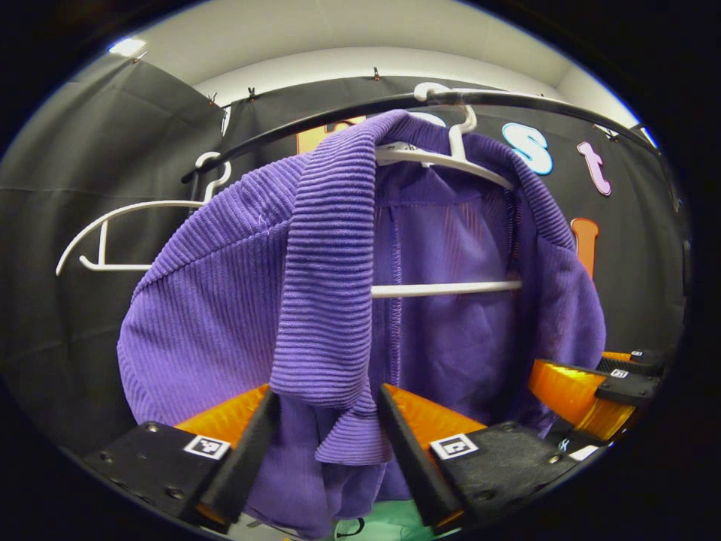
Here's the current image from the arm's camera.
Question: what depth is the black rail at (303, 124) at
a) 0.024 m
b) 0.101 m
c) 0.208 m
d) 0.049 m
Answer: c

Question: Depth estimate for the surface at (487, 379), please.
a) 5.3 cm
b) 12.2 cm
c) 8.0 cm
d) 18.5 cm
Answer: d

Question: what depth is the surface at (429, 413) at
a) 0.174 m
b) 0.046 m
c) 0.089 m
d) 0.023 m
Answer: c

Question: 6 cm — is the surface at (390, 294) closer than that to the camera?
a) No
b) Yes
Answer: a

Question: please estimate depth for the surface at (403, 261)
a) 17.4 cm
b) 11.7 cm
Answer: a

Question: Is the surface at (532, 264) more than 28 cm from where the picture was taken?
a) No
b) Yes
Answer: a

